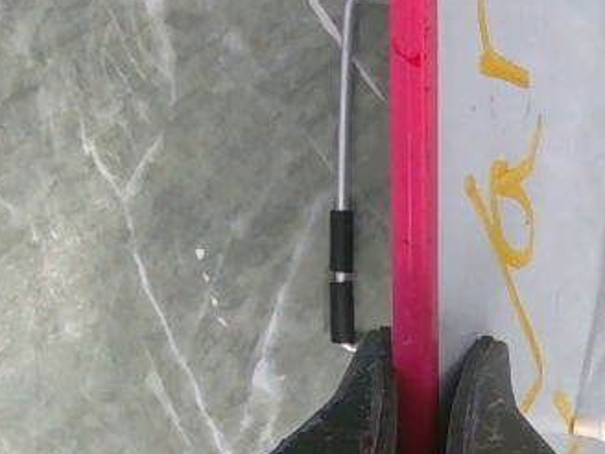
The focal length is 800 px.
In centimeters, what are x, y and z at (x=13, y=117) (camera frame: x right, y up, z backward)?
(-10.5, 4.1, -32.9)

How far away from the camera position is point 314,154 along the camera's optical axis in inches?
13.69

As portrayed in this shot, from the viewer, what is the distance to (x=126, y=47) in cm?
33.4

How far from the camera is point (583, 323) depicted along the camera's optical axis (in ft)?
0.69

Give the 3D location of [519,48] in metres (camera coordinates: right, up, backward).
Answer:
(0.044, 0.036, -0.158)

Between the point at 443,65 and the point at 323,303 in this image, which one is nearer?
the point at 443,65

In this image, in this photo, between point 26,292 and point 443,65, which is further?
point 26,292

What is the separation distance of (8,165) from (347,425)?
0.26 metres

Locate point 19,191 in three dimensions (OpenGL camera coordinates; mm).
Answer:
(-104, 13, -331)

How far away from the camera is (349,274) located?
34.9 centimetres

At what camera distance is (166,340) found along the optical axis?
342 mm

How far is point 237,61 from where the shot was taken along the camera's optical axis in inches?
13.43

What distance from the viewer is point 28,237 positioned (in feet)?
1.09

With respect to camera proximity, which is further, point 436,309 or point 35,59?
point 35,59

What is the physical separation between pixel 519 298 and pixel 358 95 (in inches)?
8.05

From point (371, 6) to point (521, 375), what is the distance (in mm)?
228

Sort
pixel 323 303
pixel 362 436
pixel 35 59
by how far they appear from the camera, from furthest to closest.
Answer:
pixel 323 303
pixel 35 59
pixel 362 436

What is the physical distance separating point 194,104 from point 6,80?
0.220 feet

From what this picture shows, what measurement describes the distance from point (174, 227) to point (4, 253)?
0.202 feet

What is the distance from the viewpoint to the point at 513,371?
0.15 m

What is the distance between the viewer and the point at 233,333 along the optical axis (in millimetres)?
346

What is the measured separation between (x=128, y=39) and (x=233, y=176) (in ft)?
0.21

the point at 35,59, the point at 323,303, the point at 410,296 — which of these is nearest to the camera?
the point at 410,296
